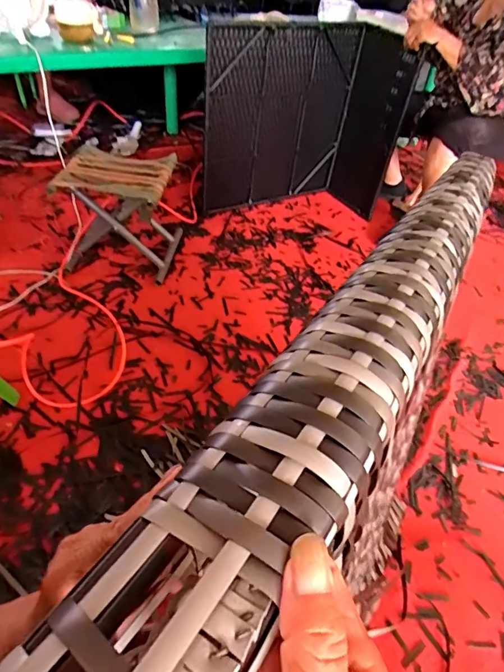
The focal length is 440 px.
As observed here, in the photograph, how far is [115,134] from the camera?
2.085 meters

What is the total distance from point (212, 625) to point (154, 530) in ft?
0.129

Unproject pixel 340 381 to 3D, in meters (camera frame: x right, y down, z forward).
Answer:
(0.042, 0.021, 0.209)

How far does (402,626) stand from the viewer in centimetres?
75.2

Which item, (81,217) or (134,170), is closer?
(134,170)

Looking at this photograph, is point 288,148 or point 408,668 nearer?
point 408,668

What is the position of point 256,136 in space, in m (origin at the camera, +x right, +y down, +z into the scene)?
(0.015, -0.718, 1.582)

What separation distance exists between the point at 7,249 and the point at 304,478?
150.0cm

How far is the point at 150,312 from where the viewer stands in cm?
123.2

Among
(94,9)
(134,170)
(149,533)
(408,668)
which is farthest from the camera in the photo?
(94,9)

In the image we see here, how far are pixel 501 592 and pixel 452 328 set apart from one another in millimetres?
734

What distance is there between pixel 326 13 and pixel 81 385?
1993 mm

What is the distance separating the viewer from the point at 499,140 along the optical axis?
1507 mm

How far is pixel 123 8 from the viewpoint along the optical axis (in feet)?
5.284

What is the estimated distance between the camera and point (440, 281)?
289mm

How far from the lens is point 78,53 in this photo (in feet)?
4.694

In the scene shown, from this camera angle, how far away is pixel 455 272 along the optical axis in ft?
1.015

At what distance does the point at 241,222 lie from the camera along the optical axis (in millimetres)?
1665

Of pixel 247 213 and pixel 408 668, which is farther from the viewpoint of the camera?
pixel 247 213

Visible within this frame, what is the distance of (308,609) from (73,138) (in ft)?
7.520

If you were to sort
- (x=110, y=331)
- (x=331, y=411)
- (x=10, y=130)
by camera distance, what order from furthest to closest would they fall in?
(x=10, y=130), (x=110, y=331), (x=331, y=411)

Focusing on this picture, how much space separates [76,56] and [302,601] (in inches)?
68.67

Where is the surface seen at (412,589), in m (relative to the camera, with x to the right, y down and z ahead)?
(0.287, 0.454, 0.789)
